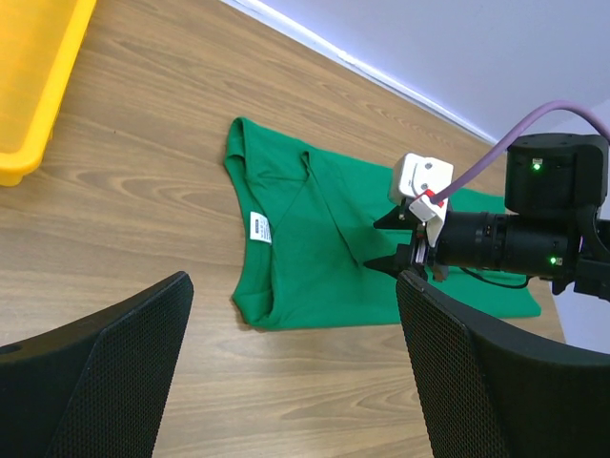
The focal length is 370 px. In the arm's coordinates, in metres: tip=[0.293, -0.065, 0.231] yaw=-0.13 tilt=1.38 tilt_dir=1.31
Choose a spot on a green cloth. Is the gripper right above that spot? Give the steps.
Green cloth: pixel (320, 197)
Spot straight below the gripper: (153, 348)
Gap right in the picture ≈ 0.172 m
Gap up in the picture ≈ 0.202 m
Picture right, in the arm's axes = (cos(yaw), sin(yaw)) = (cos(-0.13), sin(-0.13)) = (0.992, -0.130)
Picture up, in the arm's axes = (-sin(yaw), cos(yaw)) = (0.130, 0.992)
Move = gap right · picture right + gap up · picture up = 0.172 · (0.992, -0.130) + 0.202 · (0.130, 0.992) = (0.197, 0.178) m
Target = tip + move = (0.293, -0.065) + (0.197, 0.178) = (0.490, 0.113) m
Length of the move = √(0.197² + 0.178²) = 0.266 m
Lined up (within 0.02 m)? 0.266 ≥ 0.02, so no
